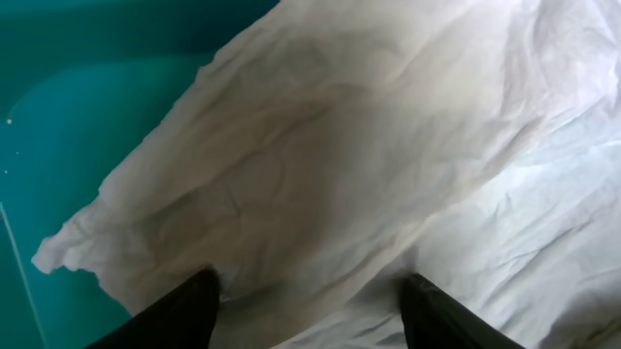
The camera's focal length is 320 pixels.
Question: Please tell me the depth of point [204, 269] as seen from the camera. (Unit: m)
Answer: 0.090 m

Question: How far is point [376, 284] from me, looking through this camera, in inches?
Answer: 3.5 in

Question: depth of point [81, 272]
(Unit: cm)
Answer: 9.9 cm

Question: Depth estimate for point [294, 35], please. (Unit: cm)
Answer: 7.4 cm

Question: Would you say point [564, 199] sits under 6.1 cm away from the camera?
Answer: no

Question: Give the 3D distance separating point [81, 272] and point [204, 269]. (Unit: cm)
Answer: 4.3 cm

